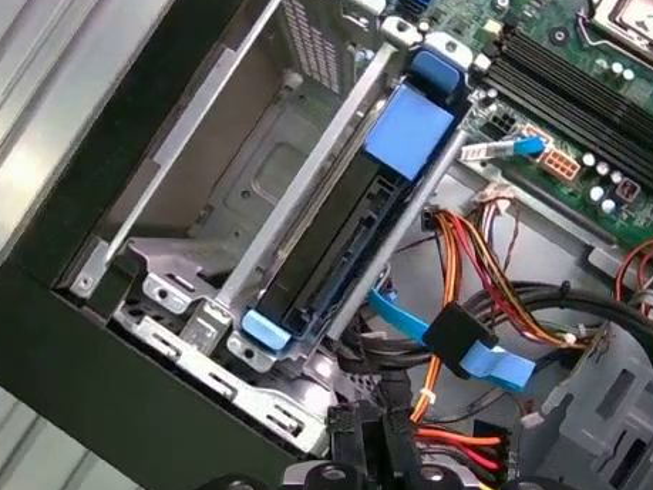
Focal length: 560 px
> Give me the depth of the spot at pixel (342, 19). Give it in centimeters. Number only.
21.5
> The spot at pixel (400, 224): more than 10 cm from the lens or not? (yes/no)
yes
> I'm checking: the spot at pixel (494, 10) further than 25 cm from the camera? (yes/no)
yes
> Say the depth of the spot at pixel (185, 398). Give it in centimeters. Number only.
18.4
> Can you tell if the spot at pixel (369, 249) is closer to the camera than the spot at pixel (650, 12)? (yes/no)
yes
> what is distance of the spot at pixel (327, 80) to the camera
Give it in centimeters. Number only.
31.4
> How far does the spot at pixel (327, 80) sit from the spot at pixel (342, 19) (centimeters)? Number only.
10.0
